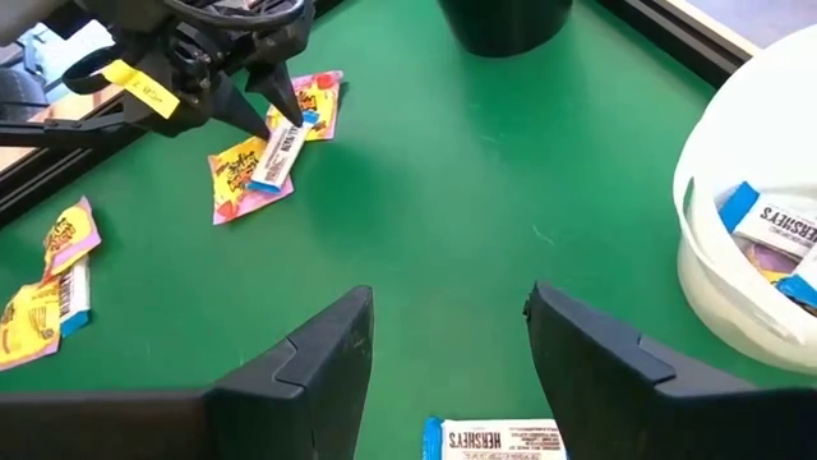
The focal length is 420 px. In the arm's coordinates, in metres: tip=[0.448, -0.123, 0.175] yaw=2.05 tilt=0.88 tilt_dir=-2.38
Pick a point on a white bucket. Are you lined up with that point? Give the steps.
White bucket: pixel (753, 243)
Spot straight below the gripper: (521, 383)
Error right in the image ≈ 0.142 m
Error up in the image ≈ 0.072 m
Image right, in the arm's axes = (cos(yaw), sin(yaw)) = (cos(2.05), sin(2.05)) = (-0.461, 0.887)
Image up, in the arm's axes = (-sin(yaw), cos(yaw)) = (-0.887, -0.461)
Move = error right × image right + error up × image up = 0.142 × (-0.461, 0.887) + 0.072 × (-0.887, -0.461) = (-0.129, 0.093) m
Target = tip + move = (0.448, -0.123) + (-0.129, 0.093) = (0.319, -0.030) m
Length of the move = √((-0.129)² + 0.093²) = 0.159 m
Lined up (within 0.02 m)? 0.159 ≥ 0.02, so no
